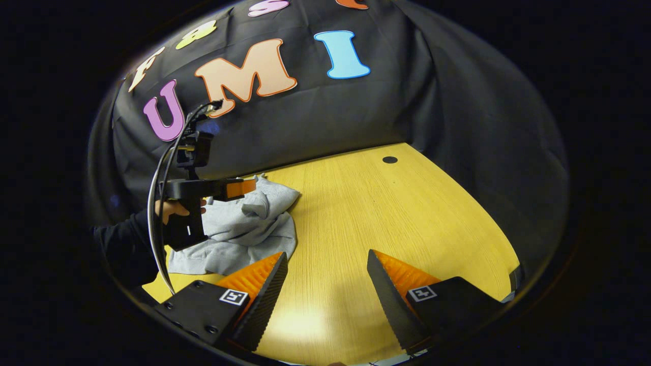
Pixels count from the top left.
At what distance from the camera does the spot at (x=274, y=129) appear? Approximately 58.2 cm
The spot at (x=313, y=156) vs the spot at (x=233, y=227): how much deeper into the scene is the first? Approximately 32.8 cm
How far off is the spot at (x=400, y=171) from whoever took this picture? Approximately 47.7 cm
The spot at (x=335, y=307) and the spot at (x=380, y=125): how much farther off is the second one? Approximately 40.3 cm
Say the depth of the spot at (x=370, y=112). Approximately 56.0 cm
